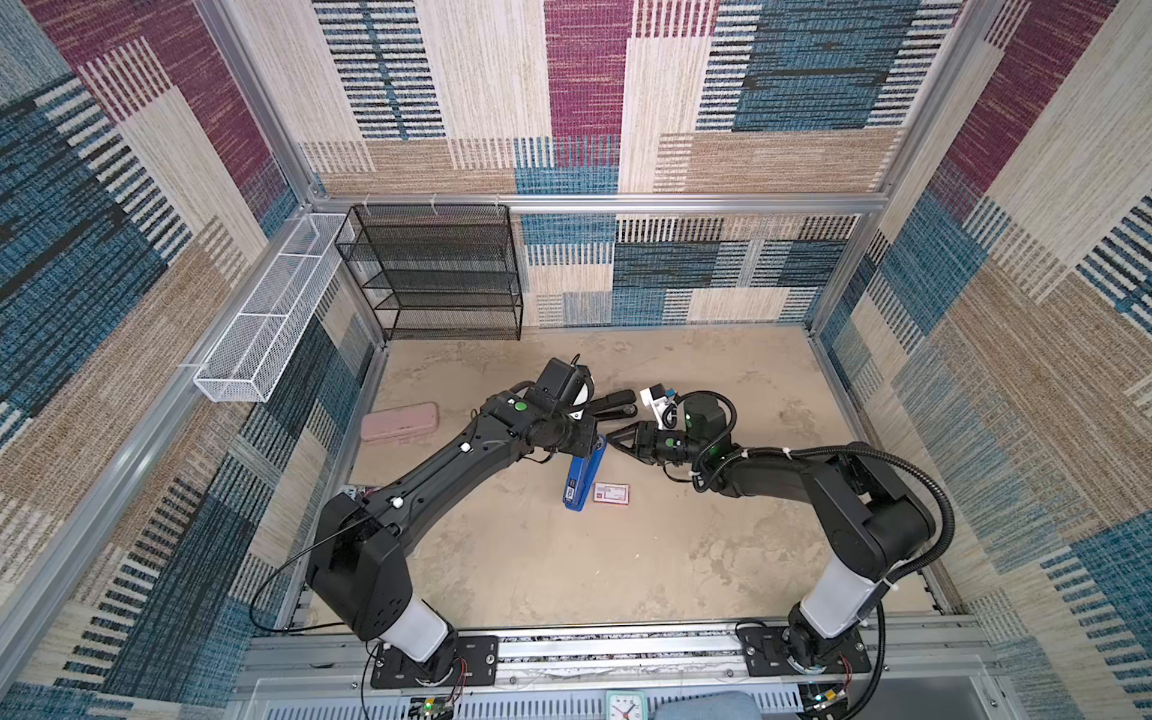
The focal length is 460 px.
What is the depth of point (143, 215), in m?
0.593
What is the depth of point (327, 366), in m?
1.021
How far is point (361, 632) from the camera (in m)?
0.433
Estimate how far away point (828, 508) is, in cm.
50.6
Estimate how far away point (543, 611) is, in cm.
79.5
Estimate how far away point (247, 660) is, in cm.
75.8
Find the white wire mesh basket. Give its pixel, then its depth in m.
(244, 366), 0.708 m
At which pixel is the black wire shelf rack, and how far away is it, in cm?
(429, 272), 113.1 cm
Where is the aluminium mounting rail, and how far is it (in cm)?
(260, 659), 76.4 cm
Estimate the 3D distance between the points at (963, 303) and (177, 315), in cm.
124.9
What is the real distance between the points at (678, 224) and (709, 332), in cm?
32.7
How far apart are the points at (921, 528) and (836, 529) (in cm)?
8.6
